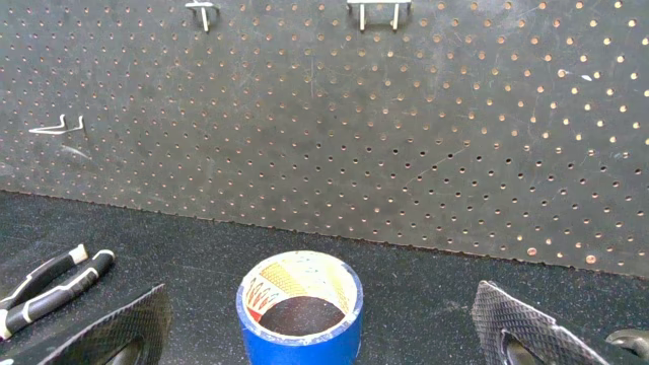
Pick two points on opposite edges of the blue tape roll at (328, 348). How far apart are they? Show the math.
Actual size ≈ 8.5 cm
Opposite edges: (236, 308), (361, 308)
Size in the image = 361 - 236 = 125 px
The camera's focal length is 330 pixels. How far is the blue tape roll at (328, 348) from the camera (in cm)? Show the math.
Depth = focal length × actual size / size in the image = 330 × 8.5 / 125 = 22.4 cm
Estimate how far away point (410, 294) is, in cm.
30.3
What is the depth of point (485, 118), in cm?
29.9
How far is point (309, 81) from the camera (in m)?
0.324
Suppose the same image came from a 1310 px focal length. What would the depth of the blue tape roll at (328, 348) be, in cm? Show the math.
Depth = focal length × actual size / size in the image = 1310 × 8.5 / 125 = 89.1 cm
